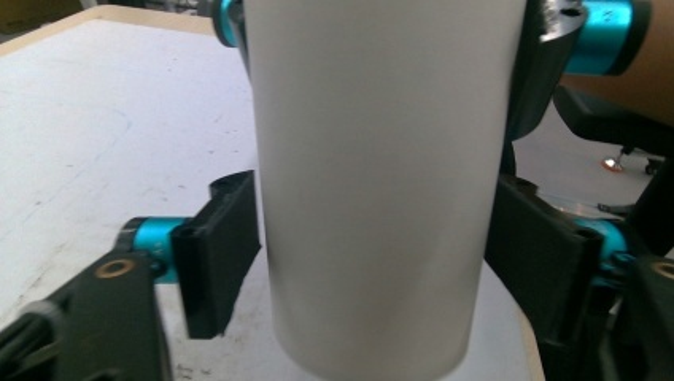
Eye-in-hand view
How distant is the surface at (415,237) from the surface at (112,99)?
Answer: 34.9 cm
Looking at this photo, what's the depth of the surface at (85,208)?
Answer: 22.4 cm
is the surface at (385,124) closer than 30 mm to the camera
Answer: nope
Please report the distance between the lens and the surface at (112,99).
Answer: 32.0 cm
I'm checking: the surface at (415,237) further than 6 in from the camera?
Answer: nope
